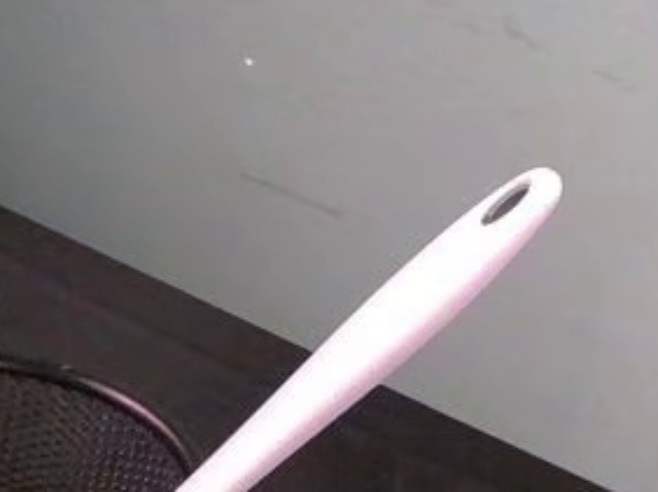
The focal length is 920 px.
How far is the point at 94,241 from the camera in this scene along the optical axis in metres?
0.84

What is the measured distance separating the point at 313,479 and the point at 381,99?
0.40 m

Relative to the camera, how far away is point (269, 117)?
2.454 ft

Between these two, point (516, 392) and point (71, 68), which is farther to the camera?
point (71, 68)

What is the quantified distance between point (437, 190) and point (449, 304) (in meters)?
0.56

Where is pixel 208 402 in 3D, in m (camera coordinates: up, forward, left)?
(-0.067, 0.393, 0.051)

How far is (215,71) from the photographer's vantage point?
2.469 ft

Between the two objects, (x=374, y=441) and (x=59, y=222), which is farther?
(x=59, y=222)

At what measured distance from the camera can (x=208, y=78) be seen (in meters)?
0.76

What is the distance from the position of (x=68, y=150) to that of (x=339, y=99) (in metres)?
0.26

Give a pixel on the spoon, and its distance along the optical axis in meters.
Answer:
[344,364], 0.165 meters

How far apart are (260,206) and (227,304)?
9.9 cm

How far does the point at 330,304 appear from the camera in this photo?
78.0cm

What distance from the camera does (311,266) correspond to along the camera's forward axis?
0.78 metres

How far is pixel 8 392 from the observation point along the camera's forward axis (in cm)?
21.4

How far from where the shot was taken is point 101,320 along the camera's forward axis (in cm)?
42.4

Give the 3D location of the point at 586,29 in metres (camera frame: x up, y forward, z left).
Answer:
(0.150, 0.638, -0.179)

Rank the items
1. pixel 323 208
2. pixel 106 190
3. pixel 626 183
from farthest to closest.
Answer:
pixel 106 190 > pixel 323 208 > pixel 626 183
